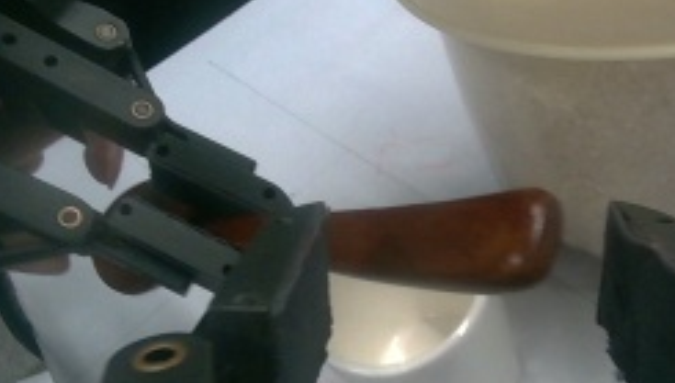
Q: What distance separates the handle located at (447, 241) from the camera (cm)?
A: Looks like 10.4 centimetres.
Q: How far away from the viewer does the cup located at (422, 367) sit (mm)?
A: The camera is 169 millimetres from the cup located at (422, 367).
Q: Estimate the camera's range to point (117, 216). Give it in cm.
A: It's about 14.2 centimetres away.
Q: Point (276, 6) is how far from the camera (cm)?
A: That's 51.9 centimetres.
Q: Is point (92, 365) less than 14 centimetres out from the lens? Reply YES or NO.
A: NO
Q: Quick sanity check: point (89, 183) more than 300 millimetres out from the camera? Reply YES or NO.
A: YES
